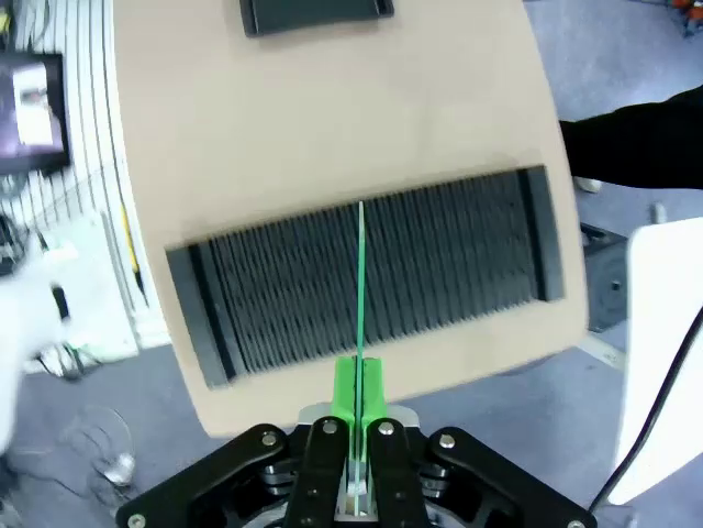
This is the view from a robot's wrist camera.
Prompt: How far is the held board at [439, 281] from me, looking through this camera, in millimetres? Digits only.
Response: 485

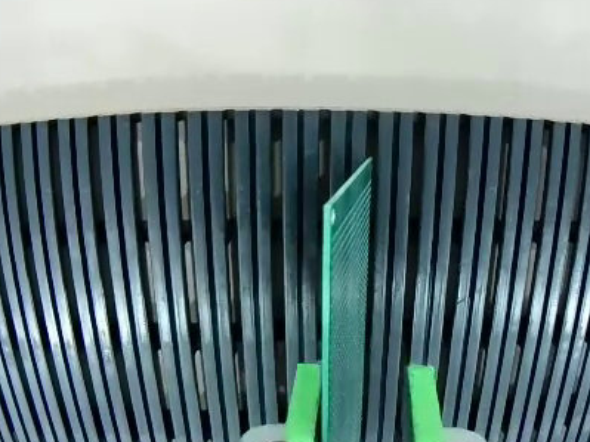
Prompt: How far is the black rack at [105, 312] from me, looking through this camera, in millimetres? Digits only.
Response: 190

